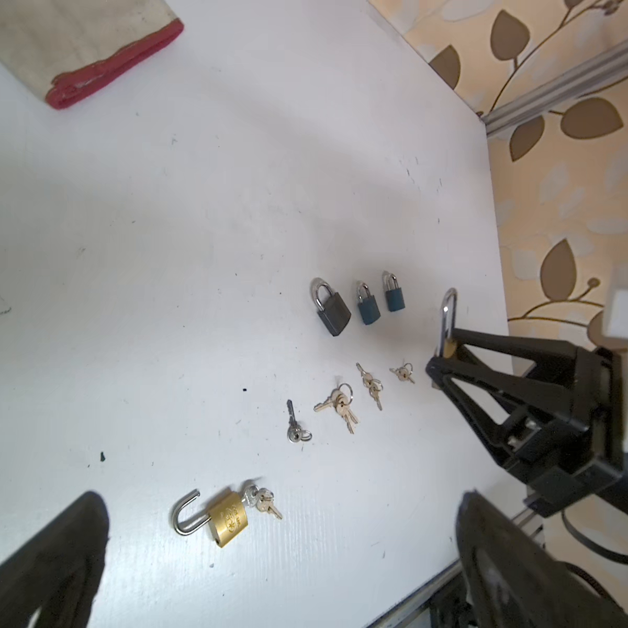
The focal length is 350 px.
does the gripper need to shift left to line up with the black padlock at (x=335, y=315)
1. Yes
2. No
2. No
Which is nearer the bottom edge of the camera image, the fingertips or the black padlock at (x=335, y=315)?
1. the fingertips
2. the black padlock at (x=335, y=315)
1. the fingertips
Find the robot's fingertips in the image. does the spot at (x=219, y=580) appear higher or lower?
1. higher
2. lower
2. lower
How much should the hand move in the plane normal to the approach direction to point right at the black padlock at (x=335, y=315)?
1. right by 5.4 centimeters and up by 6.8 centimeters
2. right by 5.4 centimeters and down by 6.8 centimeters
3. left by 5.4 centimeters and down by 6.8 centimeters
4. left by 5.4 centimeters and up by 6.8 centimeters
2. right by 5.4 centimeters and down by 6.8 centimeters
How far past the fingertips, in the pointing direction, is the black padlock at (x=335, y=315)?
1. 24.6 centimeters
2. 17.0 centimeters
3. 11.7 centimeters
1. 24.6 centimeters
